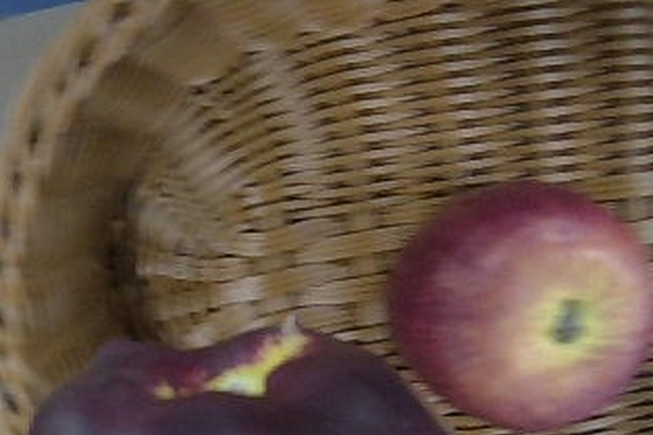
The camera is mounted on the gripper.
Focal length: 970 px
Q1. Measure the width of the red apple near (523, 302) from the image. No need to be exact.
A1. About 0.08 meters

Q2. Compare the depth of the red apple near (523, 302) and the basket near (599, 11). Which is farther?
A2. The basket

